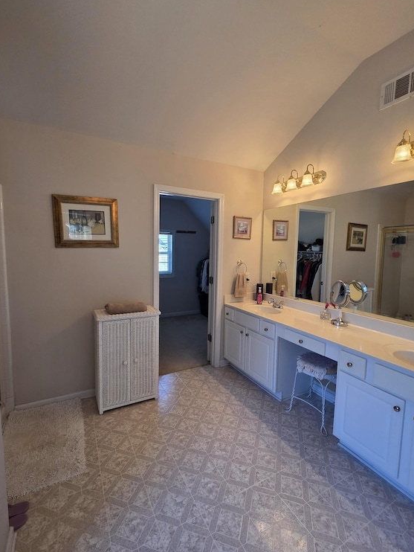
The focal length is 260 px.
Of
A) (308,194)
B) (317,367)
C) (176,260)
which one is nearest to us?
(317,367)

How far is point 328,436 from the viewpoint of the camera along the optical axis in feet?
6.78

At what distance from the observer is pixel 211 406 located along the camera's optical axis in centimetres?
242

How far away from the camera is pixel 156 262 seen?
2765 mm

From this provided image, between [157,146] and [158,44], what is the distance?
0.90 m

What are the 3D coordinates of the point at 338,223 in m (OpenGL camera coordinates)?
(1.22, 0.49, -2.42)

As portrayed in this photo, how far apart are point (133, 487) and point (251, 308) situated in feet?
6.16

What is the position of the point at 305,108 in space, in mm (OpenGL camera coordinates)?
(931, 1583, -2477)

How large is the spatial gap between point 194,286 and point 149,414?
12.2 feet

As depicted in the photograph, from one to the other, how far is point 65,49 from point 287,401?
10.9 feet

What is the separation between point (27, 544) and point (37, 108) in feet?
9.16

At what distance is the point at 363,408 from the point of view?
66.9 inches

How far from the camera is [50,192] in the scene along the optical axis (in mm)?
2268

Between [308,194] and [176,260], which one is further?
[176,260]

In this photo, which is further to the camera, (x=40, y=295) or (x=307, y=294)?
(x=307, y=294)

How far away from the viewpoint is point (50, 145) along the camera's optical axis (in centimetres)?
224

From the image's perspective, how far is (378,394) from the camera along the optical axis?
1.60m

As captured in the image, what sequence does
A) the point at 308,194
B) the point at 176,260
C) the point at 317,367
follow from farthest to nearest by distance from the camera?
the point at 176,260, the point at 308,194, the point at 317,367

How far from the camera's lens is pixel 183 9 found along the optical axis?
5.26ft

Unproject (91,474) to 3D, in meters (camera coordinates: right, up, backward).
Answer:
(-0.75, -1.27, -1.67)

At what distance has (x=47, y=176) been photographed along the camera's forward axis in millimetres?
2247

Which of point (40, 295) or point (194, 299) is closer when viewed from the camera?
point (40, 295)

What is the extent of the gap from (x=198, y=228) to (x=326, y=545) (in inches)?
201
